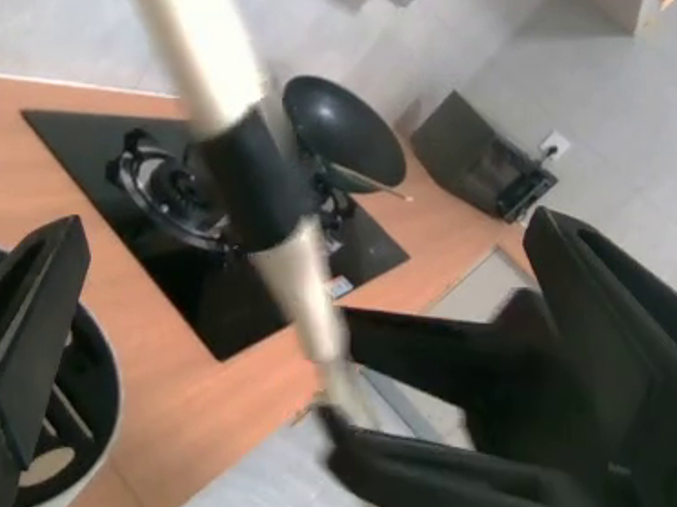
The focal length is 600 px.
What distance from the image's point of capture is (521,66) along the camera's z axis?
2.024m

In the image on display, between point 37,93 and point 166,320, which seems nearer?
point 166,320

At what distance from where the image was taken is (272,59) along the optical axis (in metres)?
1.267

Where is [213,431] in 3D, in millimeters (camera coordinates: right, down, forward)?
(-123, 174, 563)

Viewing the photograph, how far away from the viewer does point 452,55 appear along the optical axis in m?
1.861

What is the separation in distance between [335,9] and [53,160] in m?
0.809

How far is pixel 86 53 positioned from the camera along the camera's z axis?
84.1cm

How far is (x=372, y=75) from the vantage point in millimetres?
1621

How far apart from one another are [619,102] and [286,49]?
118.5 cm

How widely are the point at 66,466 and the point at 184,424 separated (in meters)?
0.346

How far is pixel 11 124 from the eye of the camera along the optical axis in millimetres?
674

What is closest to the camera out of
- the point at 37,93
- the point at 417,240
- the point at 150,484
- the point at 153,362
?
the point at 150,484

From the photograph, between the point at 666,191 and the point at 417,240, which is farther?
the point at 666,191

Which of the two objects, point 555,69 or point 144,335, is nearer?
point 144,335

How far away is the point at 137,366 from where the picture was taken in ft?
1.789

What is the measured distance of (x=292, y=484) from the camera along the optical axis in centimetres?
171.8

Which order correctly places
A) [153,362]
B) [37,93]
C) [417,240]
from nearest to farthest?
[153,362] → [37,93] → [417,240]

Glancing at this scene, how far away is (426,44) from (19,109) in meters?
1.262

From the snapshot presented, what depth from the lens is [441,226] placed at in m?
1.480

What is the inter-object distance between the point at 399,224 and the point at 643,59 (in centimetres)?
114.6

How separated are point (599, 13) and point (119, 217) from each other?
1.833 m

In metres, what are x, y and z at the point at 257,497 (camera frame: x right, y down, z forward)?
(-0.231, 0.680, 1.616)

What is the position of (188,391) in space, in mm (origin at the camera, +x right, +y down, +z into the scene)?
(-152, 139, 576)
